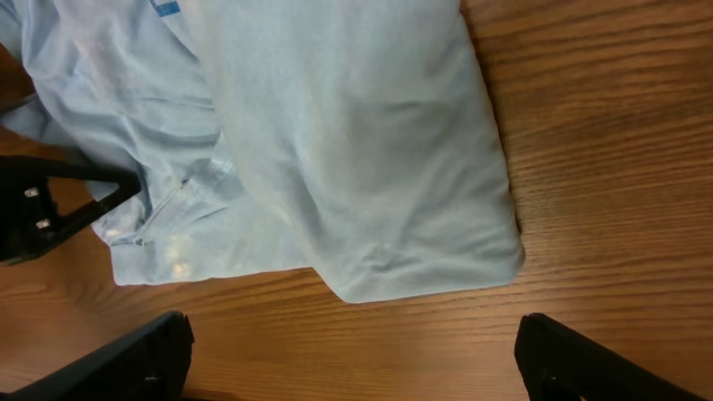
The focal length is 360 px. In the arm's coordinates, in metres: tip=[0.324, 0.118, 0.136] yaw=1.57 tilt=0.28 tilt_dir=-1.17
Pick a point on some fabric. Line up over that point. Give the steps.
Fabric: at (293, 115)
Where the gripper would land: (413, 148)
Error right in the image ≈ -0.068 m
Error up in the image ≈ 0.015 m
Image right, in the arm's axes = (cos(yaw), sin(yaw)) = (cos(1.57), sin(1.57)) = (0.001, 1.000)
Image up, in the arm's axes = (-sin(yaw), cos(yaw)) = (-1.000, 0.001)
Move = error right × image right + error up × image up = -0.068 × (0.001, 1.000) + 0.015 × (-1.000, 0.001) = (-0.015, -0.068) m
Goal = tip + move = (0.324, 0.118) + (-0.015, -0.068) = (0.309, 0.050) m
Distance to move = √((-0.015)² + (-0.068)²) = 0.070 m
Lined up before the move (within 0.02 m)? 0.070 ≥ 0.02, so no
